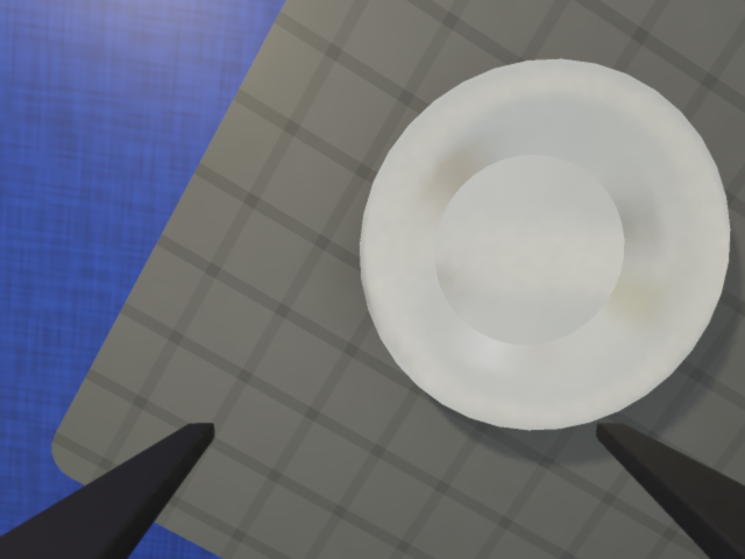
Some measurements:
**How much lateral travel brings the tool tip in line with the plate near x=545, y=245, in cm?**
7 centimetres to the right

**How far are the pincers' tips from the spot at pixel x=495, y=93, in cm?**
Approx. 14 centimetres

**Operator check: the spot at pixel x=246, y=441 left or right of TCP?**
Left

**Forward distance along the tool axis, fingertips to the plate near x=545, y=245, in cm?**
Approx. 10 centimetres

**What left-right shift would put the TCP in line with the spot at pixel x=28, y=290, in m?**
0.18 metres to the left

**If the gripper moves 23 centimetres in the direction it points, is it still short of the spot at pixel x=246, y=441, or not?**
Nope

